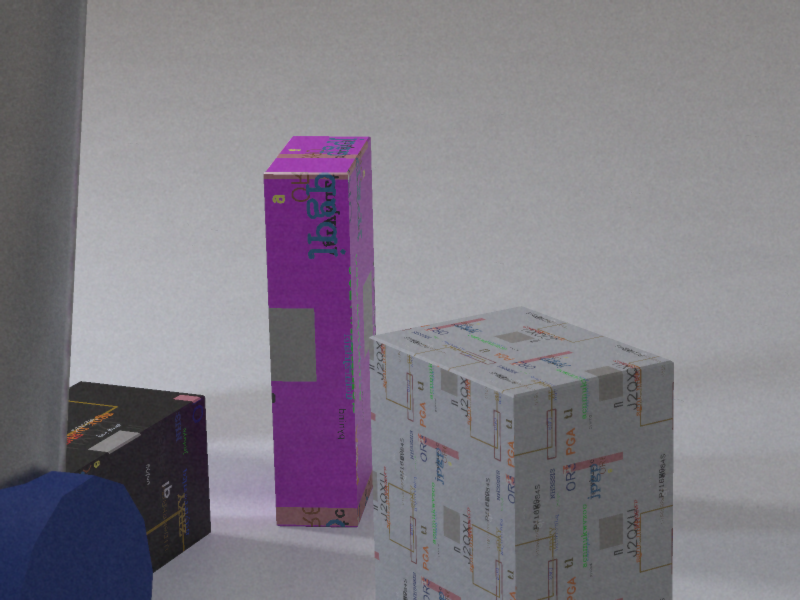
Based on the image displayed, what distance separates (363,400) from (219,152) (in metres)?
0.839

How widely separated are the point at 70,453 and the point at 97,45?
147.7 centimetres

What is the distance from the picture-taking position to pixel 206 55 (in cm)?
246.5

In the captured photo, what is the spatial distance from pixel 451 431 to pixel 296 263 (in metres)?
0.321

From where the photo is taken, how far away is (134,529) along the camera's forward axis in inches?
30.46

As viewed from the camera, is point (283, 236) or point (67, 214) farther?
point (283, 236)

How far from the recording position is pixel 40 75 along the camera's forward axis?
0.732 meters

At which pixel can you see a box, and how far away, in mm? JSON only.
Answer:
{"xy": [321, 327], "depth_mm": 1176}

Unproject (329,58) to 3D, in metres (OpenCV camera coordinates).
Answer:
(-0.067, -0.229, 2.434)

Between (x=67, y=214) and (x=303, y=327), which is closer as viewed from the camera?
(x=67, y=214)

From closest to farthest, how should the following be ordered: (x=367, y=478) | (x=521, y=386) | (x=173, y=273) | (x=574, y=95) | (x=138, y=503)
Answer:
1. (x=521, y=386)
2. (x=138, y=503)
3. (x=367, y=478)
4. (x=173, y=273)
5. (x=574, y=95)

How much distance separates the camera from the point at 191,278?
1651mm

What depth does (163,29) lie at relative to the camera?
8.602 feet

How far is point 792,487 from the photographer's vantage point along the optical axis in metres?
1.241

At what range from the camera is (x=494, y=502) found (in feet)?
2.773

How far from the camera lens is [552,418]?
836 millimetres

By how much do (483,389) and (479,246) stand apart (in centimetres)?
87.9

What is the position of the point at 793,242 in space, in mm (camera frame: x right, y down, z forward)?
(261, -38, 1707)
